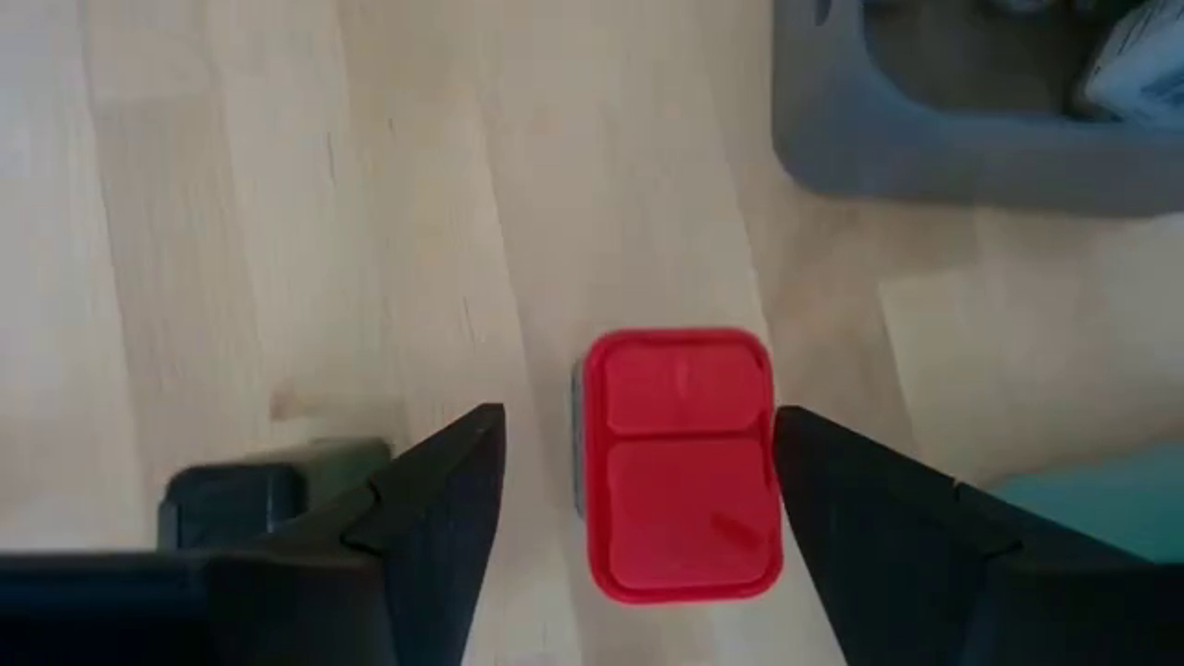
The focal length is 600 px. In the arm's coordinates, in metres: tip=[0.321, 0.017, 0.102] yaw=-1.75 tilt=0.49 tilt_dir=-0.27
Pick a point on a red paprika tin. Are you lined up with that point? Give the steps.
Red paprika tin: at (679, 465)
Spot straight below the gripper: (625, 426)
Offset right in the picture: about 0.013 m
Offset up in the picture: about -0.010 m
Picture right, in the arm's axes = (cos(yaw), sin(yaw)) = (cos(-1.75), sin(-1.75)) = (-0.178, -0.984)
Picture up, in the arm's axes = (-sin(yaw), cos(yaw)) = (0.984, -0.178)
Move = offset right * picture right + offset up * picture up = 0.013 * (-0.178, -0.984) + (-0.010) * (0.984, -0.178) = (-0.012, -0.011) m
New position = tip + move = (0.321, 0.017) + (-0.012, -0.011) = (0.309, 0.006) m
Distance to move = sqrt((-0.012)^2 + (-0.011)^2) = 0.016 m
Lined up (within 0.02 m)? 0.016 < 0.02, so yes
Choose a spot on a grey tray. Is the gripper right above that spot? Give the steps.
Grey tray: at (962, 130)
Spot straight below the gripper: (625, 426)
Offset right in the picture: about 0.093 m
Offset up in the picture: about 0.079 m
Picture right, in the arm's axes = (cos(yaw), sin(yaw)) = (cos(-1.75), sin(-1.75)) = (-0.178, -0.984)
Picture up, in the arm's axes = (-sin(yaw), cos(yaw)) = (0.984, -0.178)
Move = offset right * picture right + offset up * picture up = 0.093 * (-0.178, -0.984) + 0.079 * (0.984, -0.178) = (0.061, -0.106) m
New position = tip + move = (0.321, 0.017) + (0.061, -0.106) = (0.382, -0.089) m
Distance to move = sqrt(0.061^2 + (-0.106)^2) = 0.122 m
Lined up (within 0.02 m)? 0.122 >= 0.02, so no
